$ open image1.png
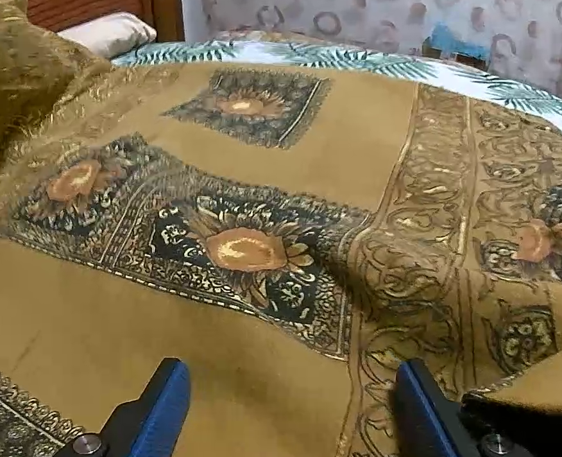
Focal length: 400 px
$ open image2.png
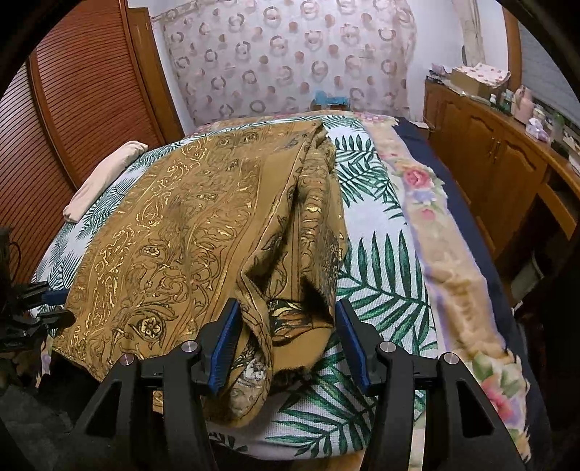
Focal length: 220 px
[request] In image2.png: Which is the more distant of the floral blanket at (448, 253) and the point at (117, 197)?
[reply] floral blanket at (448, 253)
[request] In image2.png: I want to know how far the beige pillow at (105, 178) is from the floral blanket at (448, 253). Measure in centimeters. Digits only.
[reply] 88
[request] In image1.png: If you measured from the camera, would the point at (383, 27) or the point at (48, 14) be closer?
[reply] point at (48, 14)
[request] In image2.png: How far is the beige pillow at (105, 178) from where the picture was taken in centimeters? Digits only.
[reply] 41
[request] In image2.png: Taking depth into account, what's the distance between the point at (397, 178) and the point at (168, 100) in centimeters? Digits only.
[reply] 215
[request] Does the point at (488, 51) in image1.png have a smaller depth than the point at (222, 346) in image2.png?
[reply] No.
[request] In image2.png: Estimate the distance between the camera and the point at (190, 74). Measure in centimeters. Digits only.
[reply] 155
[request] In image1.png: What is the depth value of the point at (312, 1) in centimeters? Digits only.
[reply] 185
